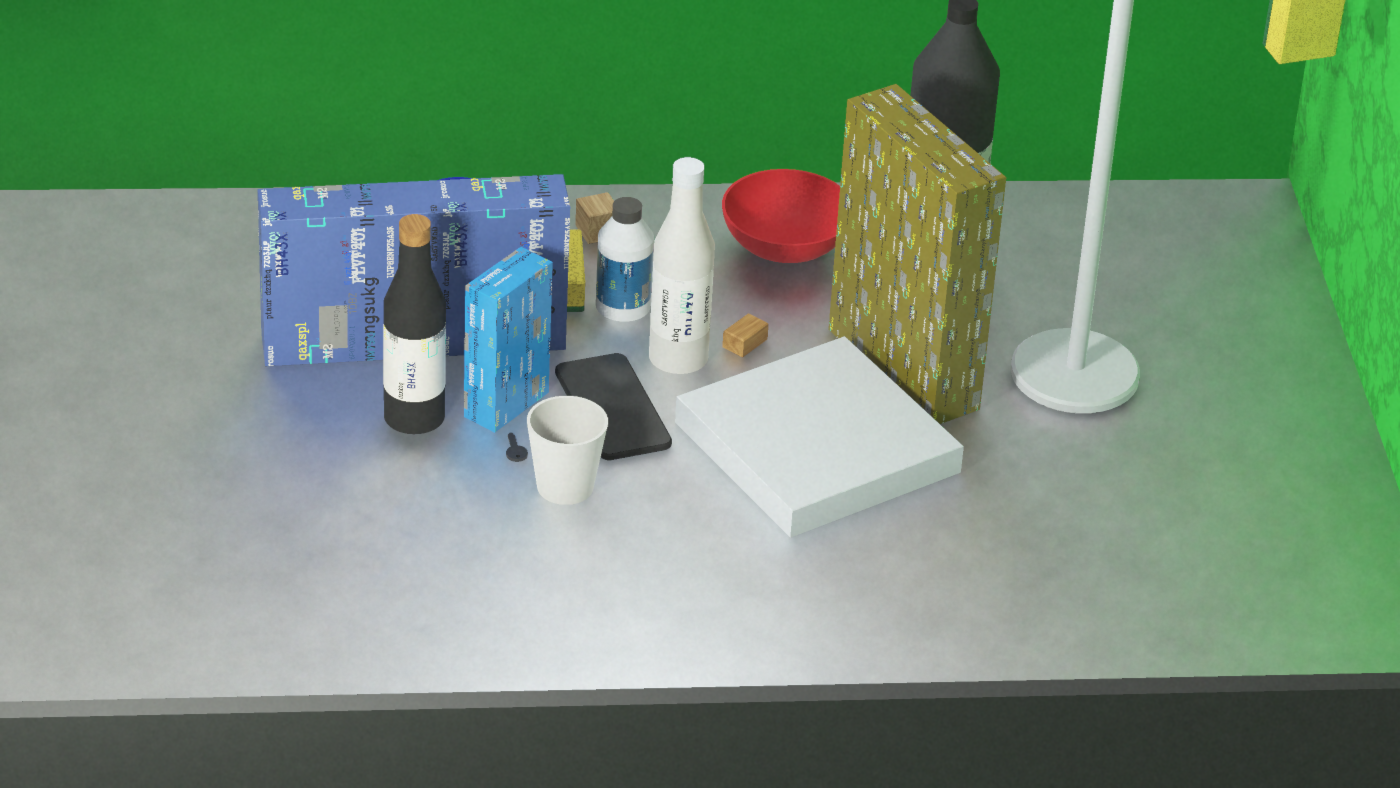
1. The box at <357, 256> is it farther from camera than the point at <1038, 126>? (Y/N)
N
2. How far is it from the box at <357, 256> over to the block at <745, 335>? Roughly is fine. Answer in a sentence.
The distance separating the box at <357, 256> and the block at <745, 335> is roughly 0.4 meters.
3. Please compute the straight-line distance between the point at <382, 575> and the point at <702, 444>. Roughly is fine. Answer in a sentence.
In the real scene, the point at <382, 575> and the point at <702, 444> are separated by 0.4 meters, point to point.
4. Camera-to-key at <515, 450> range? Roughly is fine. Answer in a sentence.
In this image, the depth of the key at <515, 450> is roughly 3.8 meters.
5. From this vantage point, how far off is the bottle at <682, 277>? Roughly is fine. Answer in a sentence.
The distance from the camera to the bottle at <682, 277> is 3.9 meters.
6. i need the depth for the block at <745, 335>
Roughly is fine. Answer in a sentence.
The block at <745, 335> is at a depth of 4.0 meters.
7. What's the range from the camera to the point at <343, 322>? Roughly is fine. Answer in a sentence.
The estimated depth of the point at <343, 322> from the camera is 3.9 meters.
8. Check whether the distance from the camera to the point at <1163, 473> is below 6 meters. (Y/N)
Y
